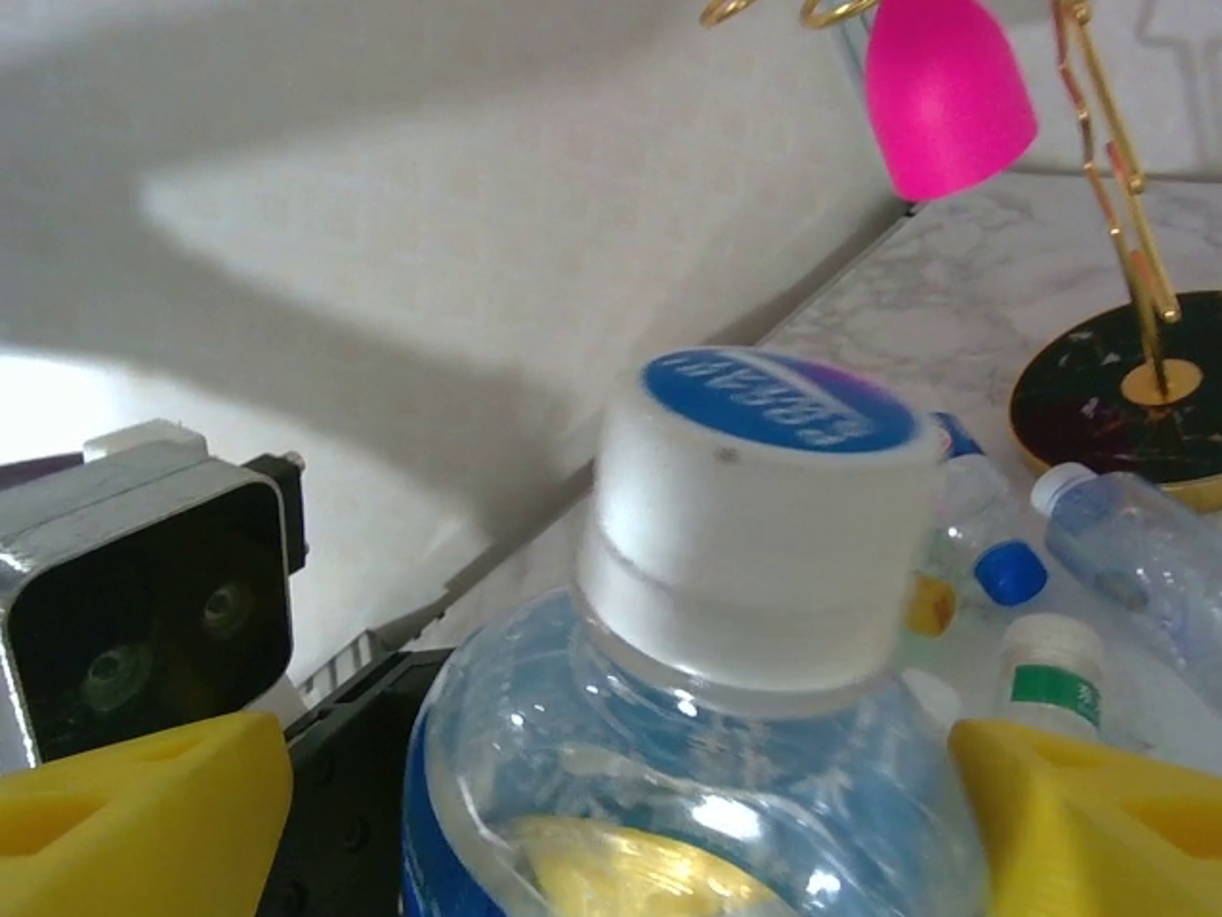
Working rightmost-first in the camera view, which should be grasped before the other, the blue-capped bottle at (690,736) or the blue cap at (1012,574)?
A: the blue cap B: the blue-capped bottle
A
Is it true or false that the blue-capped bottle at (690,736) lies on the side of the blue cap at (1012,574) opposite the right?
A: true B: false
A
